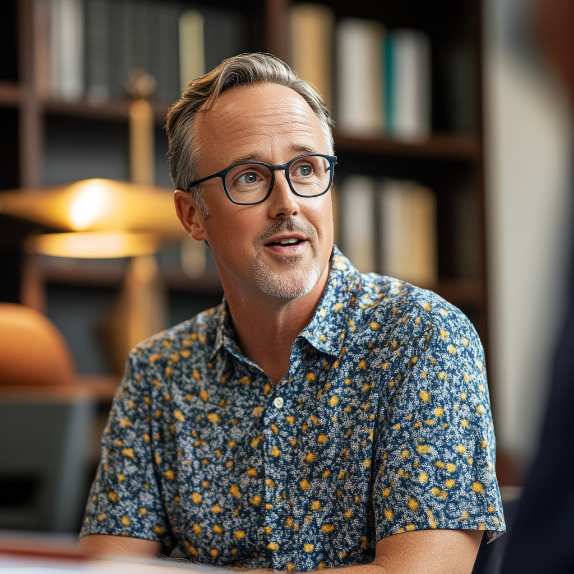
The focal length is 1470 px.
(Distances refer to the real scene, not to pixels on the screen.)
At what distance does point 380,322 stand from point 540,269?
4.80 feet

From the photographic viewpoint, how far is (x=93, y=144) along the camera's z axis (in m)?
5.16

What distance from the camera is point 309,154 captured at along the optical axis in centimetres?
218

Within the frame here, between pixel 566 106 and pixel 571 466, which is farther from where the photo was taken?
pixel 571 466

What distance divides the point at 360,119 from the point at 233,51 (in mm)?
494

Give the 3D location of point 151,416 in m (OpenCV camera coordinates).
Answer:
(-0.22, 0.21, 2.39)

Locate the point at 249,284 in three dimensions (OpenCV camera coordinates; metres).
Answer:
(-0.06, 0.00, 2.23)

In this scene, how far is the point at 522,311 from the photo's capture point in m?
5.24

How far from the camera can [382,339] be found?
211 centimetres

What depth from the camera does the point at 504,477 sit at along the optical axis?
3.58m

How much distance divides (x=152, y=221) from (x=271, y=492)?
190 centimetres

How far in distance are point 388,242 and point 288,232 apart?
9.65 ft

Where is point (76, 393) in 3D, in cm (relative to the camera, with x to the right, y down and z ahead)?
(-48, 24, 335)

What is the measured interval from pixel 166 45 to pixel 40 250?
0.94 m

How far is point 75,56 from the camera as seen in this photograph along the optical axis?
4668mm

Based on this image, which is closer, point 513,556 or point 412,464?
point 513,556

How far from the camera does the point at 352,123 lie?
5.09 metres

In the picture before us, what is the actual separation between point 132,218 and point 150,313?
89cm

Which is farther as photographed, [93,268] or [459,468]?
[93,268]

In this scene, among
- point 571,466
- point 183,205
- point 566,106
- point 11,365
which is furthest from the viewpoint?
point 11,365

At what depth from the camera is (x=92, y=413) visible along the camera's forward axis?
138 inches

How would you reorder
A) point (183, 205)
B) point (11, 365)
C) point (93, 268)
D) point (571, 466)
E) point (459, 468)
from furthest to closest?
point (93, 268), point (11, 365), point (183, 205), point (459, 468), point (571, 466)

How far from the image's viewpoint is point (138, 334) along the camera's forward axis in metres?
4.57
